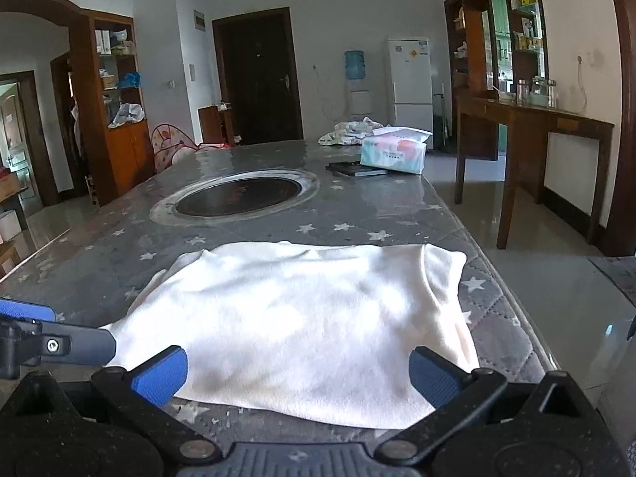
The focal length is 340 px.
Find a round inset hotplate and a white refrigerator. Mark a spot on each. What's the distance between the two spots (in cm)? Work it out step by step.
Round inset hotplate: at (250, 195), depth ≈ 59.9 cm
White refrigerator: at (409, 61), depth ≈ 334.0 cm
Gap in the image plane ≈ 264.5 cm
Depth gap = 334.0 − 59.9 = 274.1 cm
Total distance = √(gap in the image plane² + depth gap²) = √(264.5² + 274.1²) = 380.9 cm
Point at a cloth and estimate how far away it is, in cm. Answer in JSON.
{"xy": [311, 333], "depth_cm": 22.2}
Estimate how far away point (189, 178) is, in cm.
78.1
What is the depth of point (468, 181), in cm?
275.8
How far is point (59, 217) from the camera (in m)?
3.358
